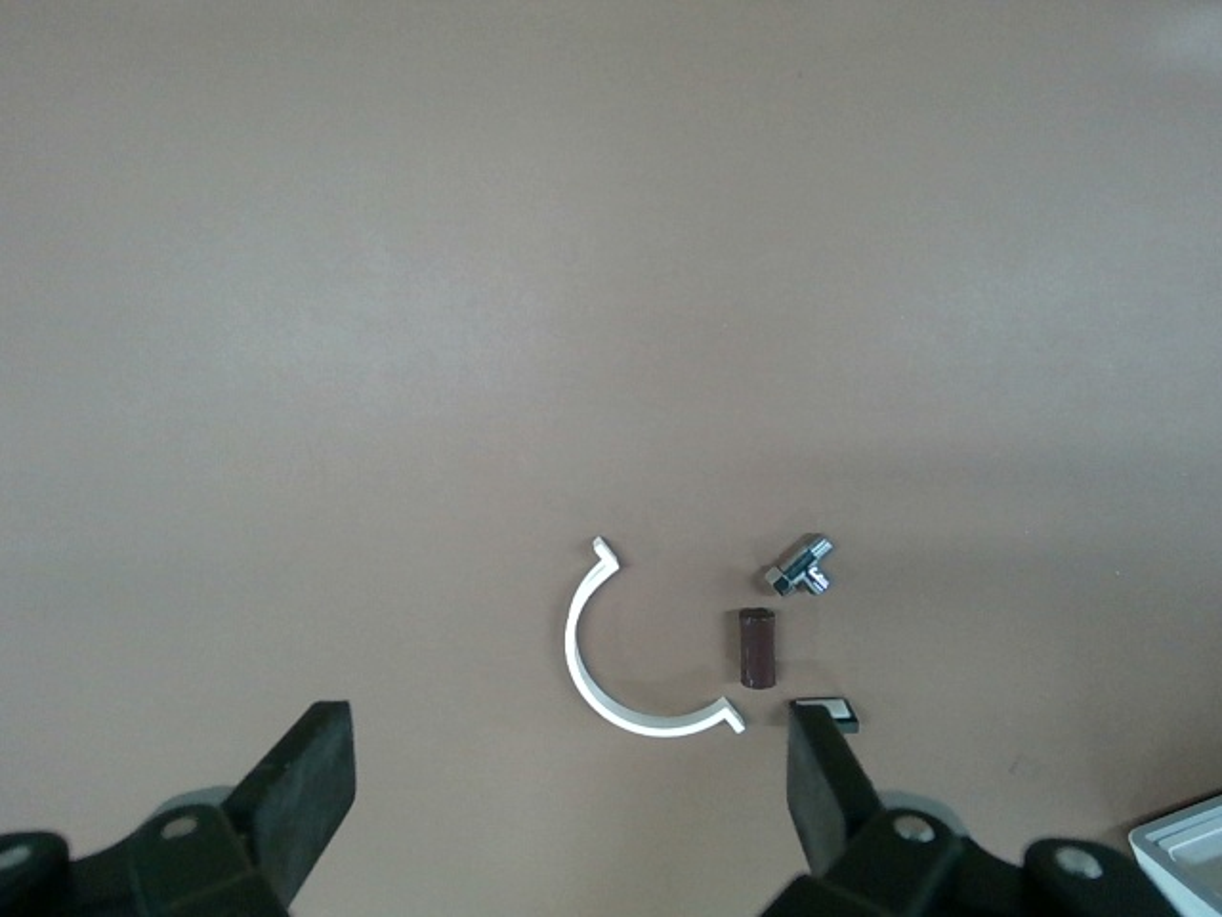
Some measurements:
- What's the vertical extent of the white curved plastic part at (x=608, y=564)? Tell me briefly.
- It stands 20mm high.
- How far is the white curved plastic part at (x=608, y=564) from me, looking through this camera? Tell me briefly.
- Approximately 606mm.
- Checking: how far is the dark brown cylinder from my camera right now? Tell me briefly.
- Roughly 603mm from the viewpoint.
